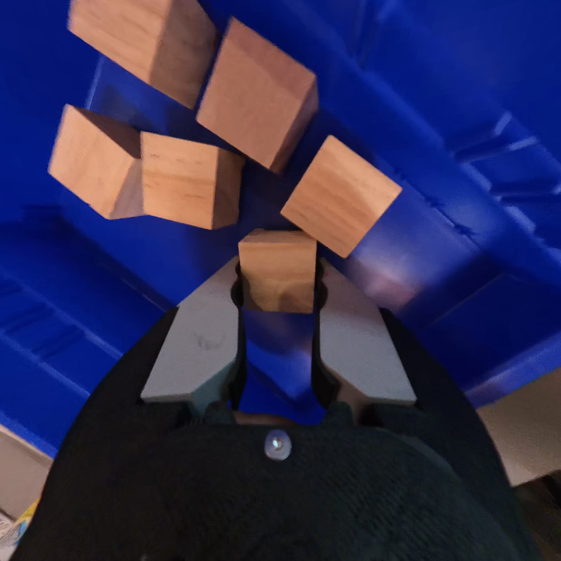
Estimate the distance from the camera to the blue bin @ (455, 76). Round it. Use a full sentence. From the viewpoint of this photo, the blue bin @ (455, 76) is 2 inches away.
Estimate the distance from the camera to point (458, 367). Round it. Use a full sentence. From the viewpoint of this photo, point (458, 367) is 5 inches away.
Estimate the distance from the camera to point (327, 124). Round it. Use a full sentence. From the viewpoint of this photo, point (327, 124) is 5 inches away.
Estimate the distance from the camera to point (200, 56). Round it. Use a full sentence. From the viewpoint of this photo, point (200, 56) is 5 inches away.
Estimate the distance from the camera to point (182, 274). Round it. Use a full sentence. From the viewpoint of this photo, point (182, 274) is 7 inches away.
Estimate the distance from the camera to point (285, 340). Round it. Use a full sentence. From the viewpoint of this photo, point (285, 340) is 7 inches away.
